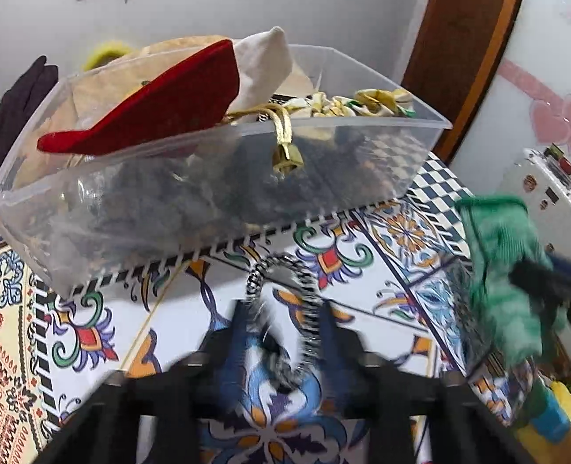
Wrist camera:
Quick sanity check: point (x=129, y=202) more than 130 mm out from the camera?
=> no
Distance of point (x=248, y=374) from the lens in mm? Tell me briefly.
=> Depth: 110 mm.
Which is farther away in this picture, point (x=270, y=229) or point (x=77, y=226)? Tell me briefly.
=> The more distant is point (x=270, y=229).
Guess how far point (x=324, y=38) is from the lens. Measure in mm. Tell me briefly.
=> It's about 1463 mm away.
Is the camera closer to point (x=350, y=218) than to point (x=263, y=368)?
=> no
